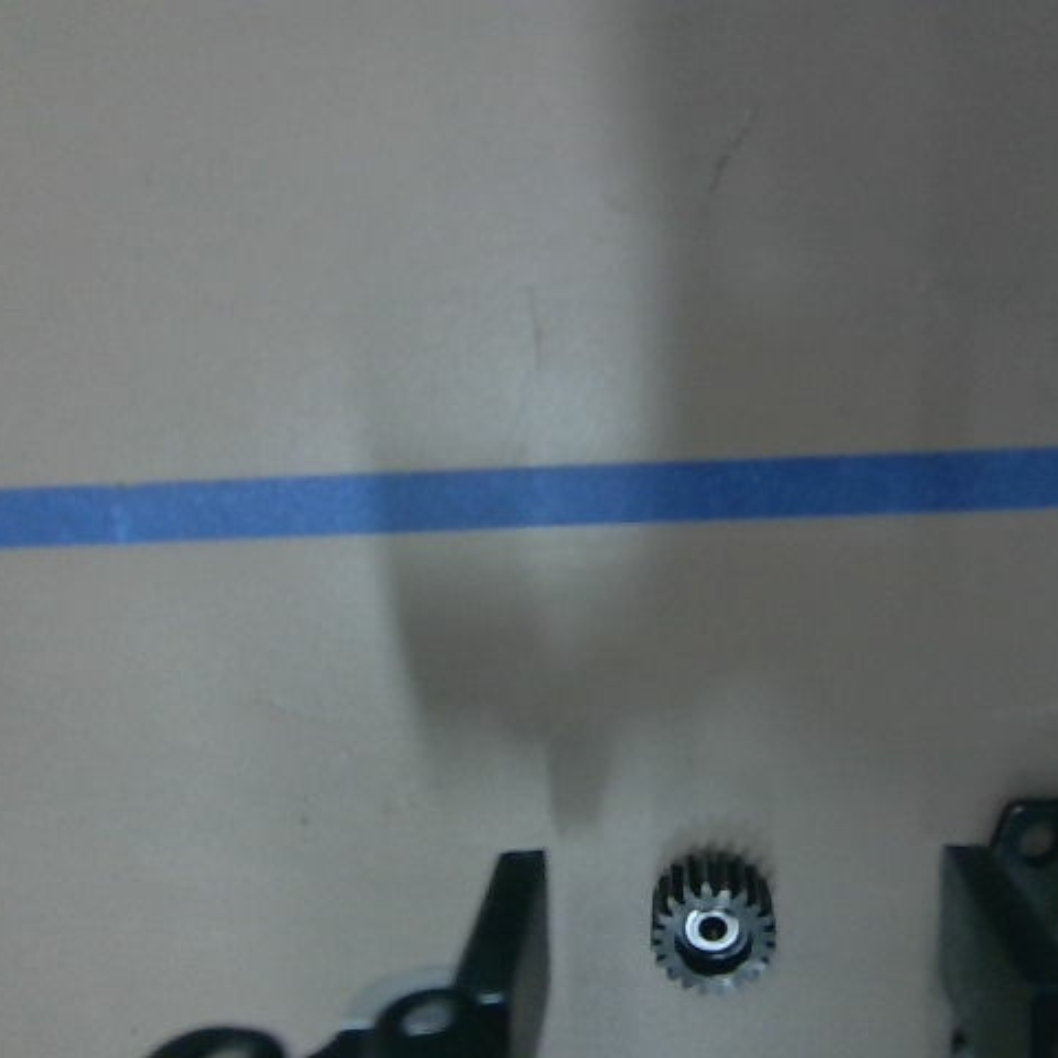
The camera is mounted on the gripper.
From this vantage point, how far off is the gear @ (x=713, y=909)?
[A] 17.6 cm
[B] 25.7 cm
A
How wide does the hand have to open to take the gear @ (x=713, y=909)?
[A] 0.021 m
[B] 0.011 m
A
